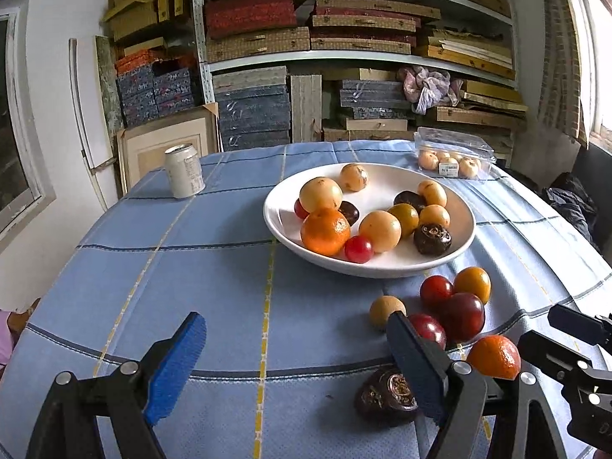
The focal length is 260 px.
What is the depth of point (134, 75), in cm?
107.7
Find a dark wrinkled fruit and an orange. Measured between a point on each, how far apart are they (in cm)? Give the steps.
Dark wrinkled fruit: pixel (432, 240), depth ~ 23.5 cm
Orange: pixel (324, 232), depth ~ 23.5 cm
Difference across the image ~ 11.1 cm
Depth difference = 23.5 - 23.5 = 0.0 cm
Distance = sqrt(difference across the image**2 + depth difference**2) = sqrt(11.1**2 + 0.0**2) = 11.1 cm
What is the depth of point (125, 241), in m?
0.322
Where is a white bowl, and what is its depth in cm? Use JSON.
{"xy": [388, 181], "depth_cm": 37.9}
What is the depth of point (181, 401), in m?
0.151
